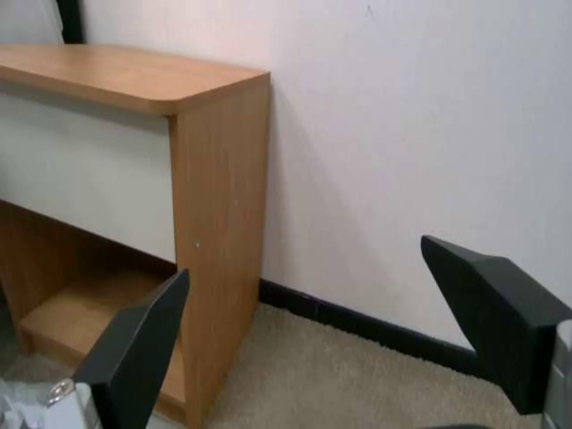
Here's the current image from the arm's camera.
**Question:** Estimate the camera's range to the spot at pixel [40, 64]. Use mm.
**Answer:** 377 mm or so.

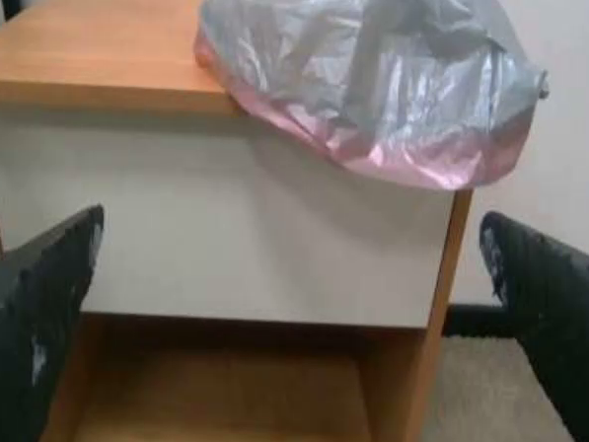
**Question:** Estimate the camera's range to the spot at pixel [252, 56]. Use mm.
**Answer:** 292 mm or so.

